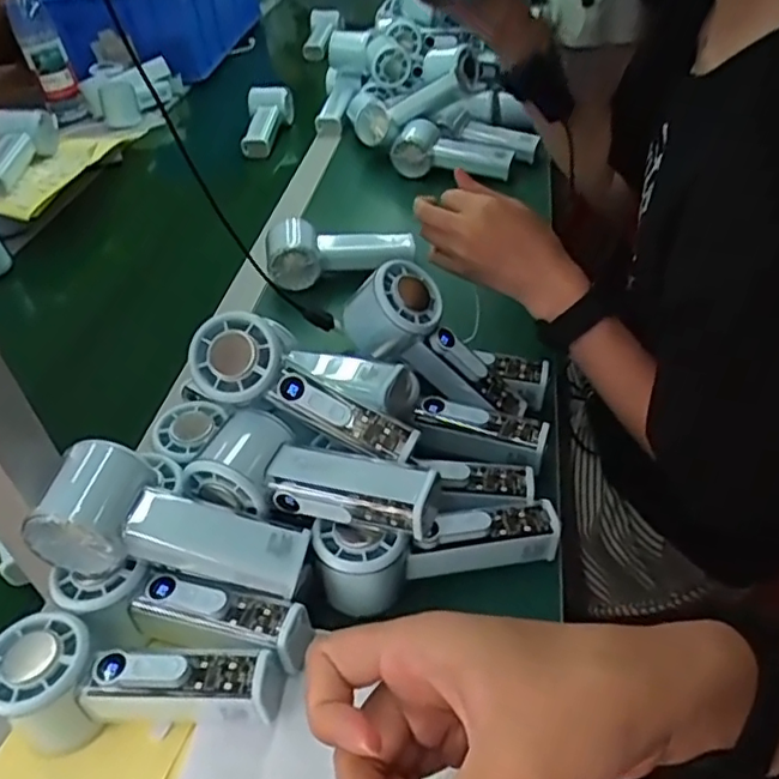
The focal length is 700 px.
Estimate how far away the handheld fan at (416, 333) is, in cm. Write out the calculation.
Edge pixels: (398, 258), (518, 416)
Physical size ≈ 15.0 cm
Size in pixels = √((518 − 398)² + (416 − 258)²) = 198 px
Depth = focal length × physical size / size in pixels = 700 × 15.0 / 198 = 53.0 cm
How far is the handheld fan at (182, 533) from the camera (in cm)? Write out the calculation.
Edge pixels: (47, 491), (299, 583)
Physical size ≈ 15.6 cm
Size in pixels = √((299 − 47)² + (583 − 491)²) = 268 px
Depth = focal length × physical size / size in pixels = 700 × 15.6 / 268 = 40.7 cm
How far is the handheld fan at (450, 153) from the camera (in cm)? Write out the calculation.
Edge pixels: (390, 149), (513, 153)
Physical size ≈ 16.0 cm
Size in pixels = √((513 − 390)² + (153 − 149)²) = 123 px
Depth = focal length × physical size / size in pixels = 700 × 16.0 / 123 = 91.1 cm
